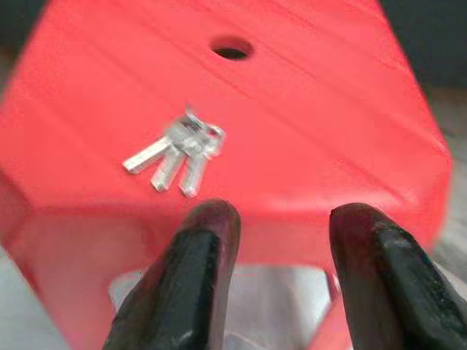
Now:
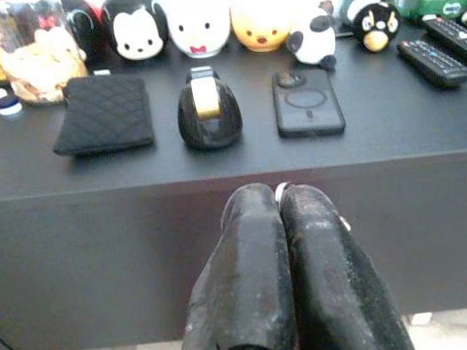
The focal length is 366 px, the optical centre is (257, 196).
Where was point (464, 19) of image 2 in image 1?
out of view
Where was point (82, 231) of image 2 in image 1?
out of view
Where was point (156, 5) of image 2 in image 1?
out of view
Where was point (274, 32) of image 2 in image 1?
out of view
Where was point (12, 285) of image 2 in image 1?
out of view
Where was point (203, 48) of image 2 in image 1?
out of view
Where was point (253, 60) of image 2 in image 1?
out of view
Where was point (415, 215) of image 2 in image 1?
out of view
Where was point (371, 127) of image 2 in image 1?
out of view
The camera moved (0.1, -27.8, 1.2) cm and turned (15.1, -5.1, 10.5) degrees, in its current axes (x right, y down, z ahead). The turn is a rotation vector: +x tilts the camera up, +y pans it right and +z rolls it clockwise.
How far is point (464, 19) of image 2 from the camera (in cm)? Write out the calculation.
Same point in image 1: out of view, so can't triangulate
Estimated depth: about 58.4 cm
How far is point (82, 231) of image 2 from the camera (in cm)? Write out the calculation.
Same point in image 1: out of view, so can't triangulate
Estimated depth: about 39.1 cm
